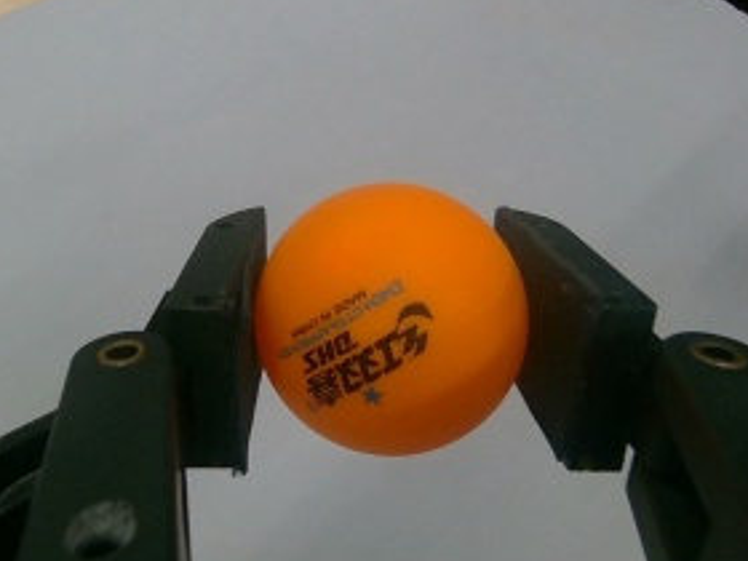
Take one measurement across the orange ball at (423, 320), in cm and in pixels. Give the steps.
True size ≈ 4.0 cm
Opposite edges: (257, 320), (527, 320)
Size in pixels = 527 − 257 = 270 px
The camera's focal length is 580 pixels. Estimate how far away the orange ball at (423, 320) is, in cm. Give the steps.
Depth = focal length × true size / size in pixels = 580 × 4.0 / 270 = 8.6 cm
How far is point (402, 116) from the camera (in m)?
0.293
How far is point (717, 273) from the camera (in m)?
0.275
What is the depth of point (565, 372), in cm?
8.0
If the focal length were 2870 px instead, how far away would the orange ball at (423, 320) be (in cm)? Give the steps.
Depth = focal length × true size / size in pixels = 2870 × 4.0 / 270 = 42.5 cm
